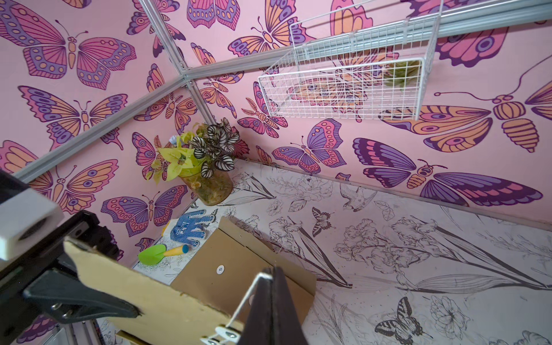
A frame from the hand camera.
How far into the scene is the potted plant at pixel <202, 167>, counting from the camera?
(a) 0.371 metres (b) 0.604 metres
(b)
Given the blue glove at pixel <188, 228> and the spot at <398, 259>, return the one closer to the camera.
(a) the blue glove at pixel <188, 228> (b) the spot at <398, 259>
(b)
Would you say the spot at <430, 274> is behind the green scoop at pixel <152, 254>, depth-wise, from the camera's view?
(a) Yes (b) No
(b)
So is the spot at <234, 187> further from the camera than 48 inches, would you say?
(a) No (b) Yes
(a)
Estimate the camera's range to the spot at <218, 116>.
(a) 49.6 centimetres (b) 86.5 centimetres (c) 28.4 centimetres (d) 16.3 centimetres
(b)
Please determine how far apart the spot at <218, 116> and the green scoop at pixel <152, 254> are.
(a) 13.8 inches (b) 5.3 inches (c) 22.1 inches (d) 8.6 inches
(c)
